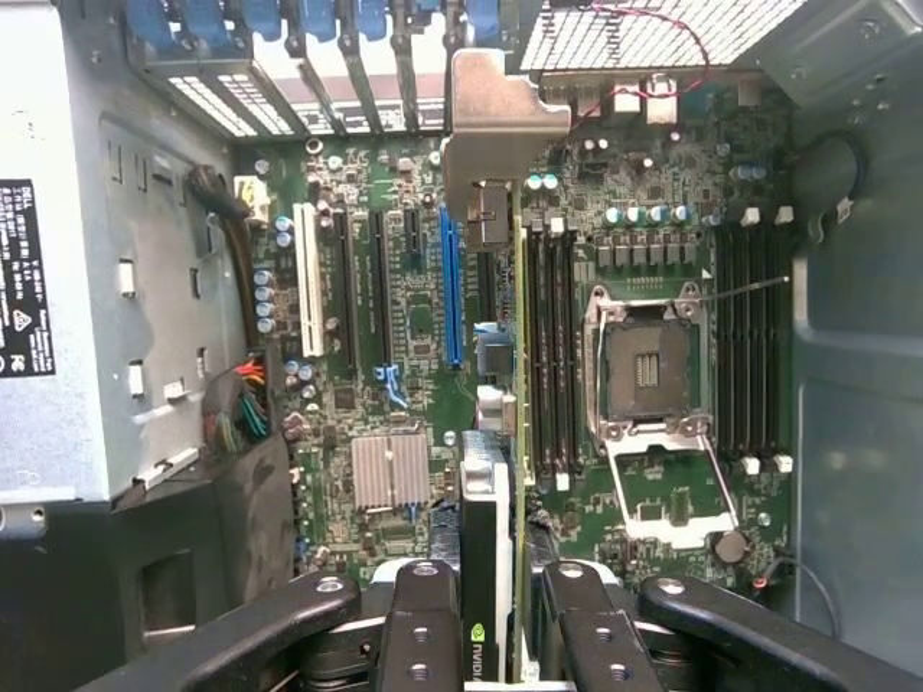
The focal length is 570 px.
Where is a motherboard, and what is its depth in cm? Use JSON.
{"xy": [645, 219], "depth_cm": 33.6}
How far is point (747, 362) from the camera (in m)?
0.345
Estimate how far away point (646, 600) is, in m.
0.097
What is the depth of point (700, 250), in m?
0.340
